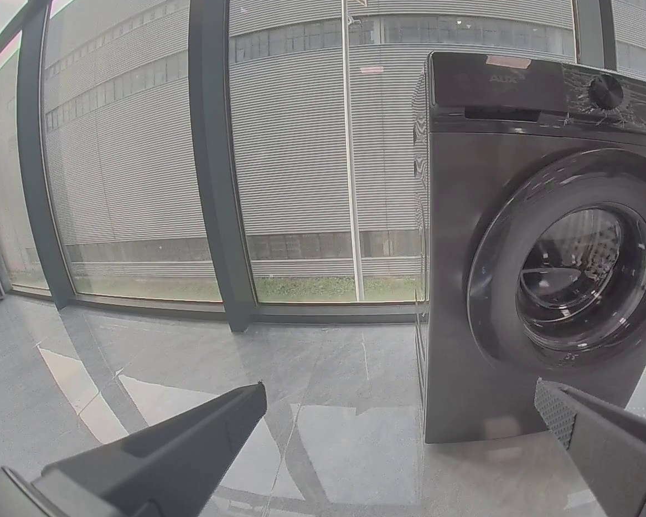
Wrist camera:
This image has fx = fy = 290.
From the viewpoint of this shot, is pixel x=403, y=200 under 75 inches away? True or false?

True.

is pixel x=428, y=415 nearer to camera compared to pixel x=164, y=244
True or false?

True.

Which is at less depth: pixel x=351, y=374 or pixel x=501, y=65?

Pixel x=501, y=65.

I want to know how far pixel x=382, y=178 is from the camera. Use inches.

40.5 inches.

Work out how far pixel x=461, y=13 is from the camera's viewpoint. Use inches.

28.8 inches.

